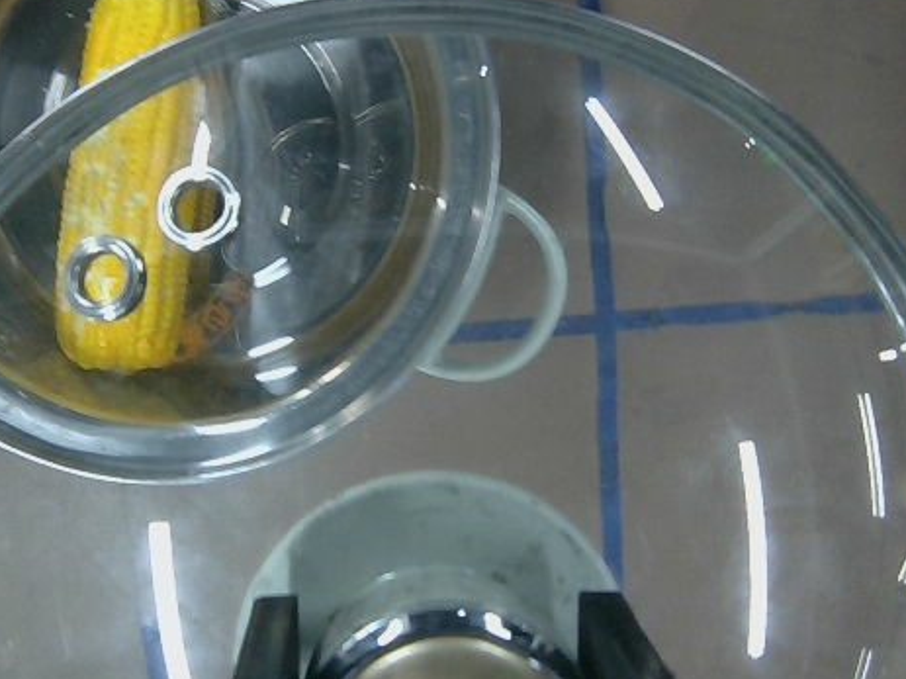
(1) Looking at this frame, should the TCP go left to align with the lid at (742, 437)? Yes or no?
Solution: no
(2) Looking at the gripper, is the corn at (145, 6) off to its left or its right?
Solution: left
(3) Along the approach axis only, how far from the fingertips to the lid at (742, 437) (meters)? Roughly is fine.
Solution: 0.29 meters
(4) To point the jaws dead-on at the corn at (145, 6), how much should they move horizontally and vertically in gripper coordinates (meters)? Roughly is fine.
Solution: left 0.10 meters, up 0.15 meters
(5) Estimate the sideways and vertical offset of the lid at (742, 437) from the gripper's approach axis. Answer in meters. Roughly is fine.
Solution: right 0.17 meters, down 0.04 meters
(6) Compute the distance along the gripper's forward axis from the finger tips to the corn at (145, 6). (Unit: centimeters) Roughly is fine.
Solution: 20 centimeters
